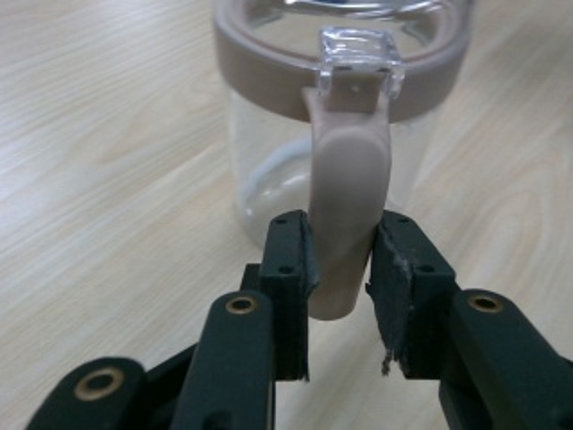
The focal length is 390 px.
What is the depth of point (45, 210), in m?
0.177
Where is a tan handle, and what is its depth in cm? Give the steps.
Position in the image: (351, 163)
Edge pixels: (309, 204), (384, 202)
Apparent span = sqrt((384 - 309)**2 + (204 - 202)**2) = 75 px
Actual span ~ 1.7 cm
Depth = focal length * actual span / apparent span = 390 * 1.7 / 75 = 8.8 cm
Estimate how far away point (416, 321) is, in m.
0.072
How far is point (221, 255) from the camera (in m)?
0.168
